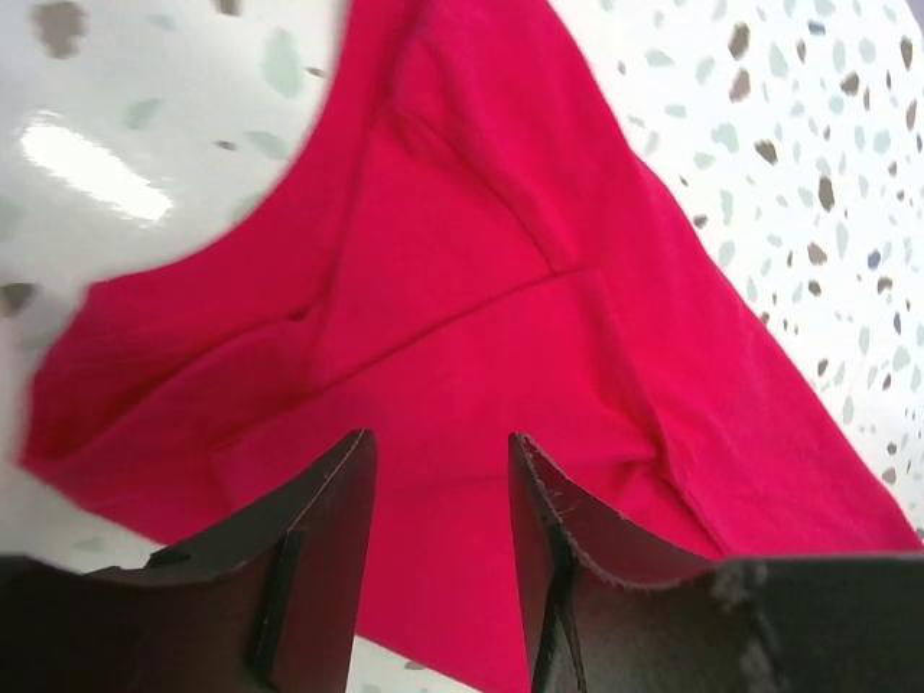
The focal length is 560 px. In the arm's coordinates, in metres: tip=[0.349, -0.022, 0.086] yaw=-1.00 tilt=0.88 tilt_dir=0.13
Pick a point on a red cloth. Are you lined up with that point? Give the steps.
Red cloth: pixel (467, 270)
Where the gripper would land, going straight down: (360, 404)
Error right in the picture ≈ 0.044 m
Error up in the picture ≈ 0.052 m
Picture right, in the arm's axes = (cos(yaw), sin(yaw)) = (cos(-1.00), sin(-1.00)) = (0.540, -0.841)
Picture up, in the arm's axes = (-sin(yaw), cos(yaw)) = (0.841, 0.540)
Move = error right · picture right + error up · picture up = 0.044 · (0.540, -0.841) + 0.052 · (0.841, 0.540) = (0.067, -0.009) m
Target = tip + move = (0.349, -0.022) + (0.067, -0.009) = (0.416, -0.031) m
Distance to move = √(0.067² + (-0.009)²) = 0.068 m
Lined up (within 0.02 m)? 0.068 ≥ 0.02, so no
